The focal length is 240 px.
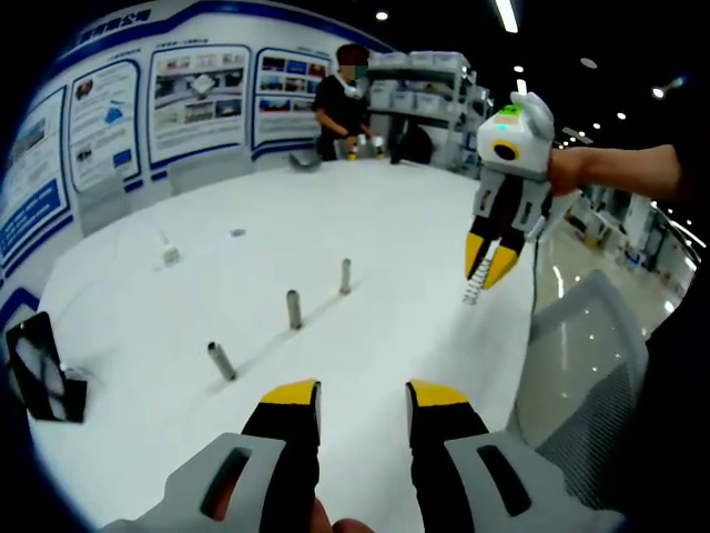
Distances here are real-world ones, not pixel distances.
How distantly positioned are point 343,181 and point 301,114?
6.037 ft

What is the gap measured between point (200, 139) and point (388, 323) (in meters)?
2.138

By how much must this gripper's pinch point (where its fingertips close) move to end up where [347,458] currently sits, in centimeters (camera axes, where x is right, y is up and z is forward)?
(-1.3, -11.0, 4.9)

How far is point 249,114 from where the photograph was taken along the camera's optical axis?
1.652 metres

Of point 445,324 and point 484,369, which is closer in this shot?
point 484,369

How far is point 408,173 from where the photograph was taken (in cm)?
122.1

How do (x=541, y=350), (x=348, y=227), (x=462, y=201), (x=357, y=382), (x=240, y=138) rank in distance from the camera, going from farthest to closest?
(x=240, y=138) → (x=462, y=201) → (x=348, y=227) → (x=541, y=350) → (x=357, y=382)

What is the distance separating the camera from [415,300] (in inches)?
14.03

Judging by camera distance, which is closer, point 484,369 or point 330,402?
point 330,402

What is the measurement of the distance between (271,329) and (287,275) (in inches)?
4.51

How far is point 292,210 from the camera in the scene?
0.609 m

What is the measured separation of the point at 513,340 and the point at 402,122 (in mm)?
4188

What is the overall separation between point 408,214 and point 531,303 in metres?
0.420

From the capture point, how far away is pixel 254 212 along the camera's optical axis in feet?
1.923

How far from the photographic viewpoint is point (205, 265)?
37.3 centimetres

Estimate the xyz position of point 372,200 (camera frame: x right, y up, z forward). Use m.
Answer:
(0.043, 0.230, 0.733)

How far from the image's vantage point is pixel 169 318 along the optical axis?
0.857ft

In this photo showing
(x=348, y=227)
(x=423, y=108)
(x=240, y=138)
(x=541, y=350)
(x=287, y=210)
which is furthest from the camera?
(x=423, y=108)

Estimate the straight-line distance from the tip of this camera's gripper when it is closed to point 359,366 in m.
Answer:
0.145

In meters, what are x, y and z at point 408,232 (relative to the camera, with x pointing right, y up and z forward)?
(0.122, 0.096, 0.559)

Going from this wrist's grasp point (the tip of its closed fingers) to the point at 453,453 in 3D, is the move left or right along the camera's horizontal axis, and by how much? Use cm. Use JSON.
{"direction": "right", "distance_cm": 2.3}

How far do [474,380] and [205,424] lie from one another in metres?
0.306

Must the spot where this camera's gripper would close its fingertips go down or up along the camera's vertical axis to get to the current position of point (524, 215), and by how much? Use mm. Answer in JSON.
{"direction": "up", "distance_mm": 114}

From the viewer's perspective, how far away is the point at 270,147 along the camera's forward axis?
2.023 m

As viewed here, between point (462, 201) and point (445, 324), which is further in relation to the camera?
point (462, 201)

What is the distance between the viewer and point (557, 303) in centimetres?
29.7

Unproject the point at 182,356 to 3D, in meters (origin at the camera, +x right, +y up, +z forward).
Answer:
(-0.220, -0.106, 0.219)
